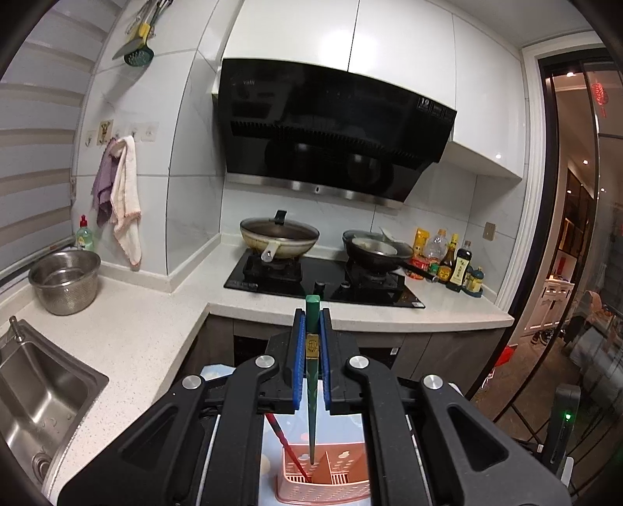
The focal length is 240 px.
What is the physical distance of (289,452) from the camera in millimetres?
224

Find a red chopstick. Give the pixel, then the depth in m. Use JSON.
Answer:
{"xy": [286, 447], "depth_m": 0.223}

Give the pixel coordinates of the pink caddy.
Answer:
[327, 480]

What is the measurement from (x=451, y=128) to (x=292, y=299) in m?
0.887

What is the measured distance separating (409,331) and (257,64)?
1056 millimetres

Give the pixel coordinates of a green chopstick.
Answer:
(312, 389)

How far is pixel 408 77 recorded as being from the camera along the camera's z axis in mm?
666

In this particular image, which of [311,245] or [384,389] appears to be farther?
[311,245]

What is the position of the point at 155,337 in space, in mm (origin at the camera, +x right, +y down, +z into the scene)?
(-371, 201, 455)

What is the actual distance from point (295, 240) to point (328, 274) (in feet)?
0.848

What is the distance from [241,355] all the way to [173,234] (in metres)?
0.467

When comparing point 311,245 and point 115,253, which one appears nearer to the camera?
point 115,253

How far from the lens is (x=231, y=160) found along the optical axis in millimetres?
989

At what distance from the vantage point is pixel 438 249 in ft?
3.991

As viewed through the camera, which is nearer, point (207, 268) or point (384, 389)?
point (384, 389)

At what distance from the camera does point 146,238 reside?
59.8cm

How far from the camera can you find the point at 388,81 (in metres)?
0.671

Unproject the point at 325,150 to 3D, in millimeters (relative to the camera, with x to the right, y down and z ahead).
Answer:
(58, -436, 959)

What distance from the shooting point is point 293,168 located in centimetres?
103.1

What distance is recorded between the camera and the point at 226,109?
0.718 meters
